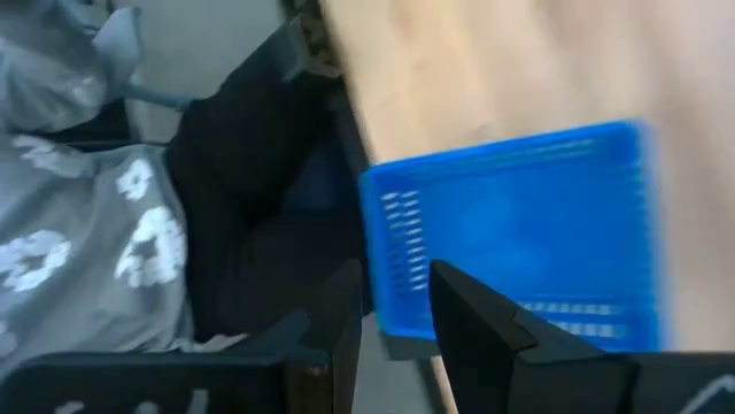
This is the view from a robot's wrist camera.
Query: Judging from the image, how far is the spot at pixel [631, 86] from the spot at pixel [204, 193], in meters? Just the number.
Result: 0.422
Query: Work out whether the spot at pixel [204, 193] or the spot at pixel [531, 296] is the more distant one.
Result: spot at pixel [204, 193]
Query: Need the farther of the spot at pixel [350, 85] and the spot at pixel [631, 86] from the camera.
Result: spot at pixel [350, 85]
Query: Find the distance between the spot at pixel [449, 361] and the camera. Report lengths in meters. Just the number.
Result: 0.088
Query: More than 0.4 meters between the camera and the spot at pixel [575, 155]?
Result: No.
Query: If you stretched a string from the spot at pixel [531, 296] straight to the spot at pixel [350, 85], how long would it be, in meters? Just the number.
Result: 0.216
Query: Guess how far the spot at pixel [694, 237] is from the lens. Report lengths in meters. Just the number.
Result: 0.205
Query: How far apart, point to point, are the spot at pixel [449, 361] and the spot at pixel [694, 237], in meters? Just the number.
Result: 0.202
